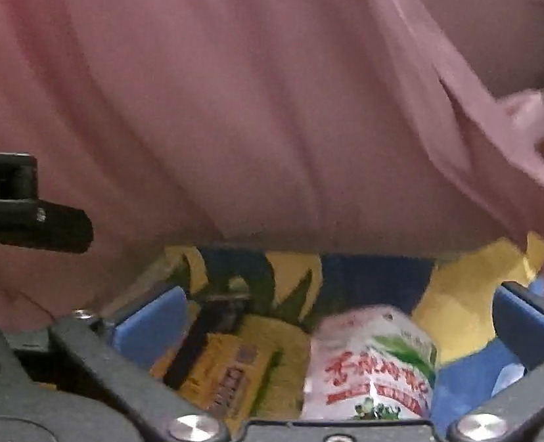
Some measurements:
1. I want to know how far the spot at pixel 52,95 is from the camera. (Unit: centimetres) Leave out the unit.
43.9
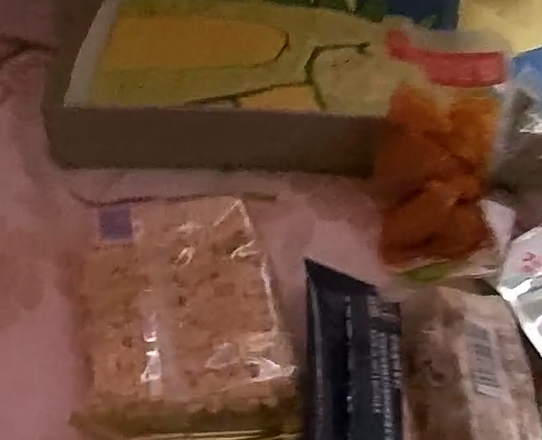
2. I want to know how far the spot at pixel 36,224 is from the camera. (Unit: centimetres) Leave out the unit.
25.5
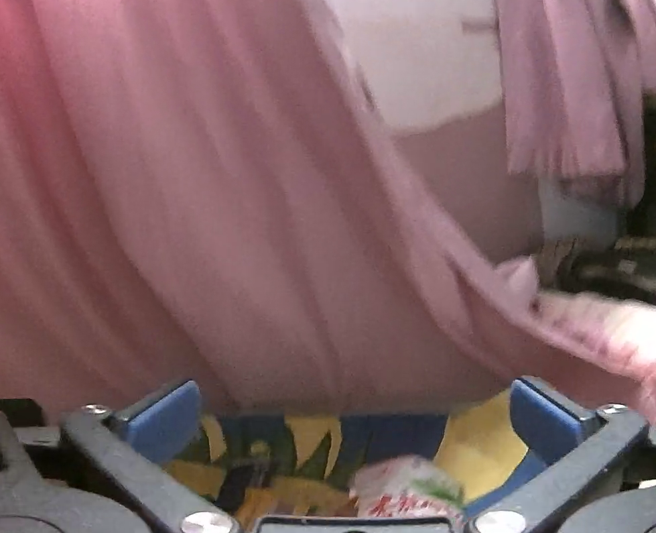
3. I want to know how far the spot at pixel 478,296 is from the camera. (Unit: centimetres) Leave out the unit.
44.0
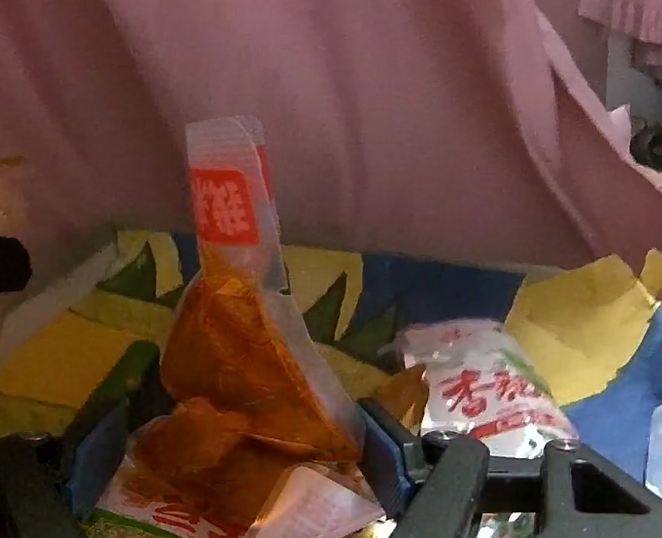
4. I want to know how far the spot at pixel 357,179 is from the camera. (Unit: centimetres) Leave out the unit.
37.5
